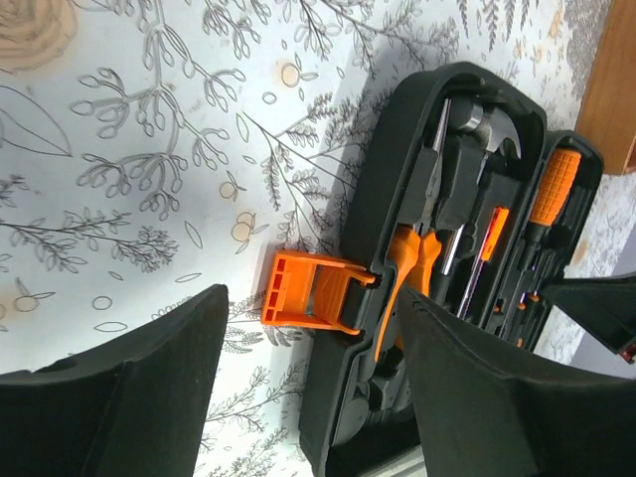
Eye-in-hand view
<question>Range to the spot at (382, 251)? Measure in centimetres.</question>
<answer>about 18.9 centimetres</answer>
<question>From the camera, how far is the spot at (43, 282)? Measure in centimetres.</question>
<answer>about 12.7 centimetres</answer>
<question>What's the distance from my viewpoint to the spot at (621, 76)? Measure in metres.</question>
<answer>about 0.312 metres</answer>
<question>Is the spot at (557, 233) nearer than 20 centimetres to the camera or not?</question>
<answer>no</answer>
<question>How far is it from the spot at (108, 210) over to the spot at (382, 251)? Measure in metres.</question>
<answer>about 0.119 metres</answer>
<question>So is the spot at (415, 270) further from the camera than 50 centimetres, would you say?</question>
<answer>no</answer>
